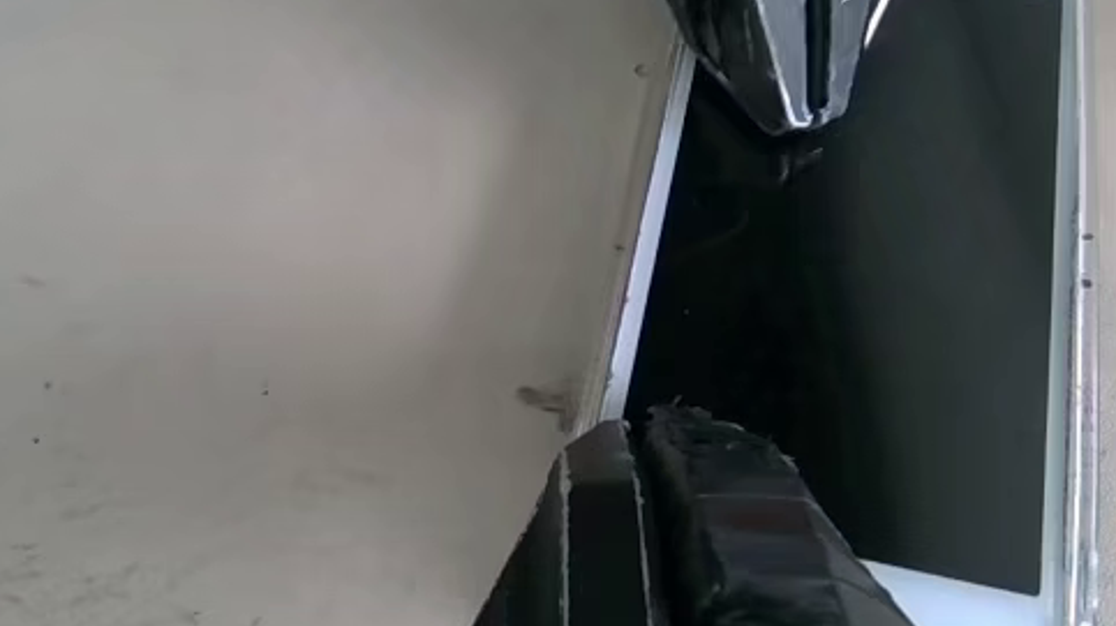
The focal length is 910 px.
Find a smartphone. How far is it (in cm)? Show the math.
Position in the image: (798, 282)
Endpoints: (609, 319), (1092, 312)
Span in the image = √((1092 − 609)² + (319 − 312)²) = 483 px
Physical span ≈ 5.9 cm
Depth = focal length × physical span / span in the image = 910 × 5.9 / 483 = 11.1 cm
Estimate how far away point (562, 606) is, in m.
0.06
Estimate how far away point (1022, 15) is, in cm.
11.9
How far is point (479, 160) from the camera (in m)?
0.11
